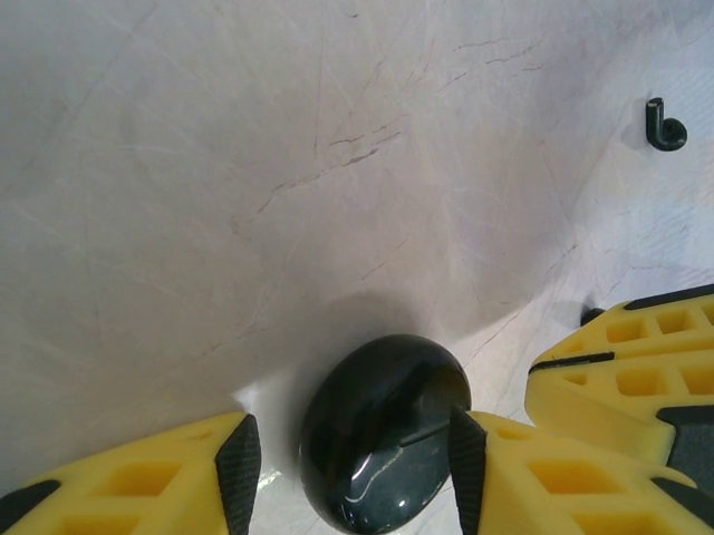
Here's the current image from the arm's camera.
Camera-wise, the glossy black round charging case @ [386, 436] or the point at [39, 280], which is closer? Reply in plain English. The point at [39, 280], I think.
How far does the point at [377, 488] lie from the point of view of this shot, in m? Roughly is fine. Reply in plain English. The camera is 0.09 meters from the point at [377, 488].
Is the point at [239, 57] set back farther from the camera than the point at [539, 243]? no
